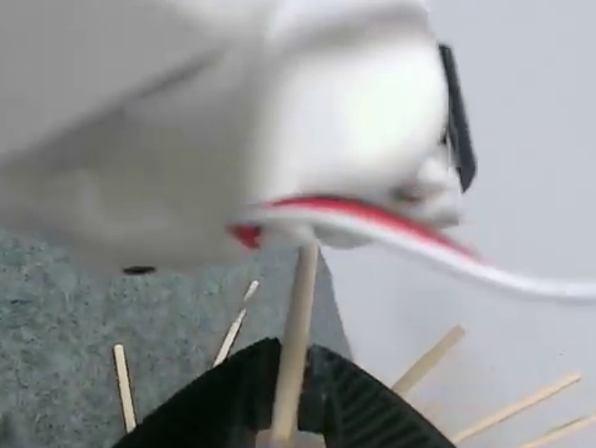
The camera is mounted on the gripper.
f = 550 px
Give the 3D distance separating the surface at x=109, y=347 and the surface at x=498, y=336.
Approximately 11.2 inches.

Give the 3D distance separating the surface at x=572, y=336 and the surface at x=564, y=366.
Approximately 0.9 inches.

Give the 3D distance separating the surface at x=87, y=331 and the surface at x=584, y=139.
Approximately 14.2 inches.

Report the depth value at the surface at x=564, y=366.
Looks like 15.2 inches.

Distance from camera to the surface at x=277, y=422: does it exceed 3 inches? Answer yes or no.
yes

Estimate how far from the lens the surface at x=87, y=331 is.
I'd estimate 14.3 inches.

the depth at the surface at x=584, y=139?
The surface at x=584, y=139 sits about 15.2 inches away.

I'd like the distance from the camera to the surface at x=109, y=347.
Estimated at 14.4 inches.

